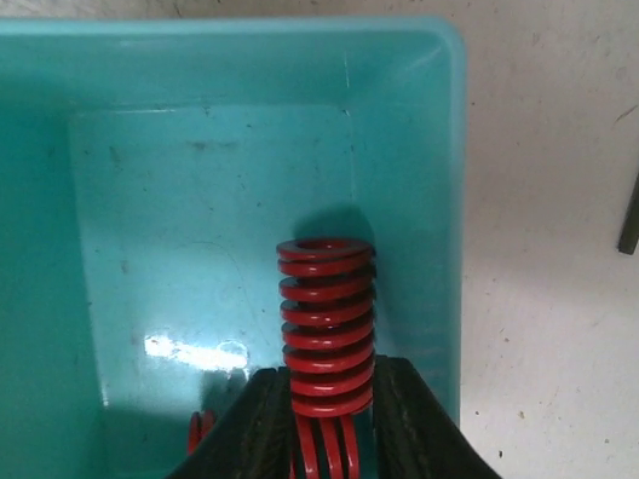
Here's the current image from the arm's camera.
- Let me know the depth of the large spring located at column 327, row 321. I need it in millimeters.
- ~128 millimeters
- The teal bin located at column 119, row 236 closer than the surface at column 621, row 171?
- yes
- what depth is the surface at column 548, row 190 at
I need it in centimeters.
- ~17.2 centimeters
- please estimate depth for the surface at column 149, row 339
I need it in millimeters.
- ~159 millimeters
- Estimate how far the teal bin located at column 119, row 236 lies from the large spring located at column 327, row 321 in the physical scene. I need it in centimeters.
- ~7.4 centimeters
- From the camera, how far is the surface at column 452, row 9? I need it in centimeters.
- ~15.5 centimeters
